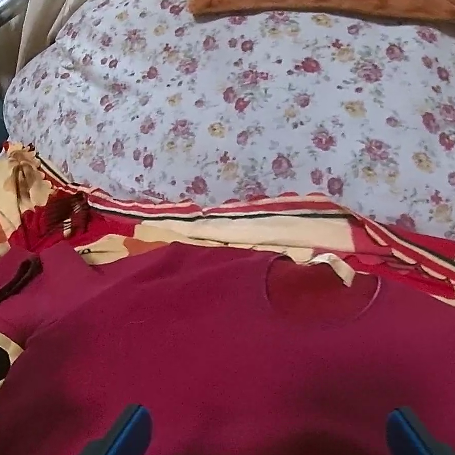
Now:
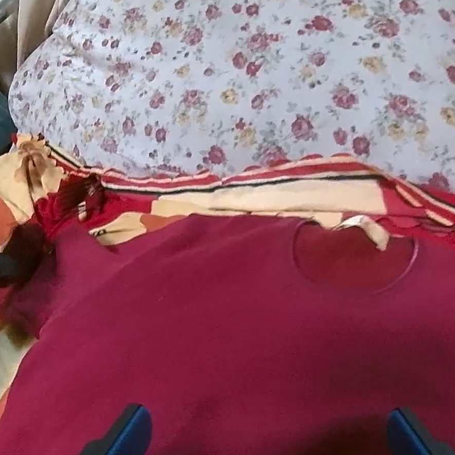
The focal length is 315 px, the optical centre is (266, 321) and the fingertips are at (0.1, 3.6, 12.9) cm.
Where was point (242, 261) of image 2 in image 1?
[219, 290]
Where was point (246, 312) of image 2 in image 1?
[221, 337]
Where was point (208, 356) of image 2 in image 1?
[187, 373]
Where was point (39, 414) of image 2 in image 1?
[25, 418]
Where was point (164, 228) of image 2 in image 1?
[146, 253]
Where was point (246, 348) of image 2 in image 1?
[221, 368]
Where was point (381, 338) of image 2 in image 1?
[344, 365]
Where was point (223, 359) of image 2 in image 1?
[201, 377]
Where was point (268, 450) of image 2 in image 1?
out of view
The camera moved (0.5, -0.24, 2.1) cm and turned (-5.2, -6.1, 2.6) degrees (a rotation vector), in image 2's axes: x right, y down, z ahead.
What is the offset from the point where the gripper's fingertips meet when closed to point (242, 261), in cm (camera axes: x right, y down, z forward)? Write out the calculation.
Match in image 1: (219, 290)
Lens distortion: small
Corrected for the turn = (219, 290) rotated by (5.2, 6.1, -2.6) degrees = (250, 263)
Parallax in x = 250 − 242 = 8 px, too small to triangulate
Estimated depth ≈ 22.9 cm
Right of the camera = (x − centre x) × depth ÷ focal length = (242 − 266) × 22.9 ÷ 315 = -1.7 cm
Down from the camera = (y − centre y) × depth ÷ focal length = (261 − 321) × 22.9 ÷ 315 = -4.4 cm
Offset = (right, down, depth) − fingertips = (-1.7, -4.4, 22.9) − (0.1, 3.6, 12.9) = (-1.8, -8.0, 10.0) cm
Is that point where the fingertips would close? no
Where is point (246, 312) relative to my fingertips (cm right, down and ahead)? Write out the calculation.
Match in image 1: (221, 337)
Lens distortion: too large to triangulate
Estimated depth ≈ 19.6 cm
Right of the camera = (x − centre x) × depth ÷ focal length = (246 − 266) × 19.6 ÷ 315 = -1.2 cm
Down from the camera = (y − centre y) × depth ÷ focal length = (312 − 321) × 19.6 ÷ 315 = -0.6 cm
Offset = (right, down, depth) − fingertips = (-1.2, -0.6, 19.6) − (0.1, 3.6, 12.9) = (-1.3, -4.2, 6.7) cm
Is that point where the fingertips would close? no
